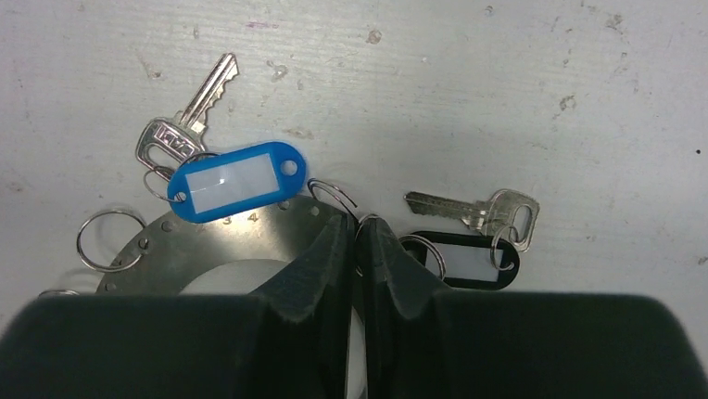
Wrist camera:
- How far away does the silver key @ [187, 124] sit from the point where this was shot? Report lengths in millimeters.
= 149
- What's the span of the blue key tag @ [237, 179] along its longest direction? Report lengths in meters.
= 0.051
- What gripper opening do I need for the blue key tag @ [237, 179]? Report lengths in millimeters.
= 22
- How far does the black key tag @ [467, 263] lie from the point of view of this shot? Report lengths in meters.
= 0.160
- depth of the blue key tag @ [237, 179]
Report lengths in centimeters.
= 14.6
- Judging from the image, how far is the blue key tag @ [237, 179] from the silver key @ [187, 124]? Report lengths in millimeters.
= 29
